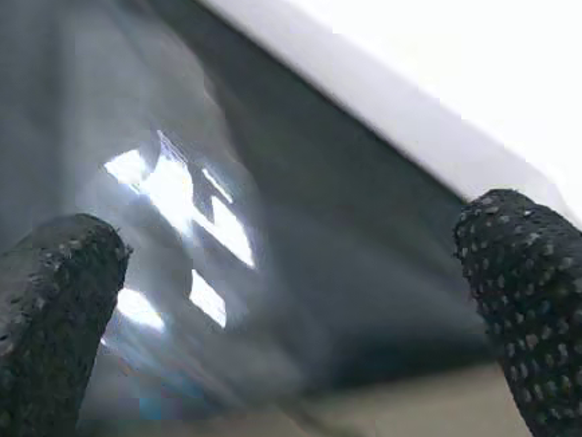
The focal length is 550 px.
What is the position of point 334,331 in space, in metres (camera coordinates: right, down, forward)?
(0.017, 0.046, 0.230)

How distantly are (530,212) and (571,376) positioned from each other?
2.7 centimetres

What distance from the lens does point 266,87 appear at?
338 mm

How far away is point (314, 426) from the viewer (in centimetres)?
20.1

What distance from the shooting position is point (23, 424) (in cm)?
6.4

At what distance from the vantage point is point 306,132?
0.318 metres

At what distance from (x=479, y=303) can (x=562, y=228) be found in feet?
0.061

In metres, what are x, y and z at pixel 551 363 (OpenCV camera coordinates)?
(0.035, 0.019, 0.077)

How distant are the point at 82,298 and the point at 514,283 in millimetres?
65

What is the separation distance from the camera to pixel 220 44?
1.172ft

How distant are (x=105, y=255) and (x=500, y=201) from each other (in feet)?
0.222

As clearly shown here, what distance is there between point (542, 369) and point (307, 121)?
259 millimetres

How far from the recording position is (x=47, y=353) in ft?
0.225

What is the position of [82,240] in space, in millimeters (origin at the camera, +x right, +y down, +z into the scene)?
(-32, 3, 82)

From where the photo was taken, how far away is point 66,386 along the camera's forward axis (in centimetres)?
7.4

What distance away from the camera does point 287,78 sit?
1.157 feet

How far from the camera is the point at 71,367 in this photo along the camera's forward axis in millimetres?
75
